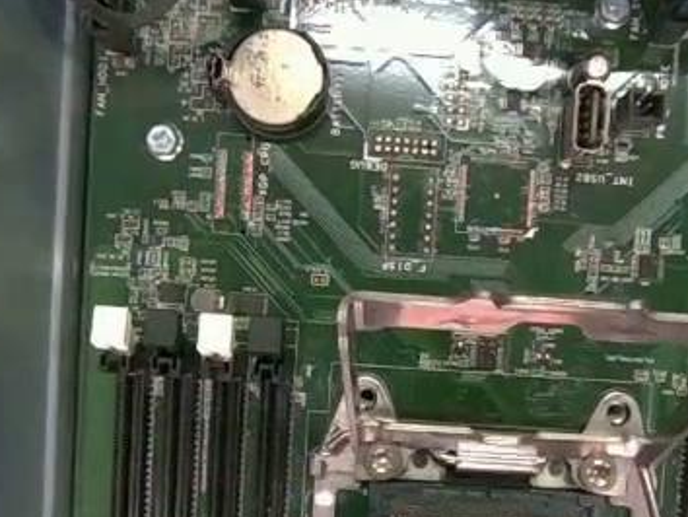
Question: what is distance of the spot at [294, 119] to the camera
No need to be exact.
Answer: 7 inches.

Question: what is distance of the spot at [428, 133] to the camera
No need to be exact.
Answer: 7 inches.

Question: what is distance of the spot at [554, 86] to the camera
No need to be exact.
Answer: 7 inches.

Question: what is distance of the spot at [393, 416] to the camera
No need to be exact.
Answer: 7 inches.

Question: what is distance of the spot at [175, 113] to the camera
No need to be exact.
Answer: 7 inches.

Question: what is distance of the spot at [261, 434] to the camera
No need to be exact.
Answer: 7 inches.

